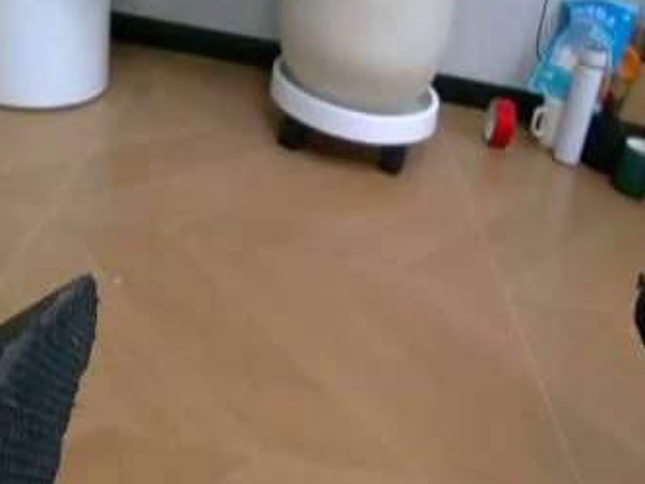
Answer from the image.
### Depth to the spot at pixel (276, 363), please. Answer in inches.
roughly 34 in

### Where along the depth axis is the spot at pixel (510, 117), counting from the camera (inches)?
roughly 64 in

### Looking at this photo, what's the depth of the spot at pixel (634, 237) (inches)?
roughly 54 in

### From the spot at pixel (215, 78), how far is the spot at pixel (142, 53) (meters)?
roughly 0.24 m

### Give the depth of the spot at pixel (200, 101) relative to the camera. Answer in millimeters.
roughly 1561 mm

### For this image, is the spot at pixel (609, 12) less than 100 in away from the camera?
yes

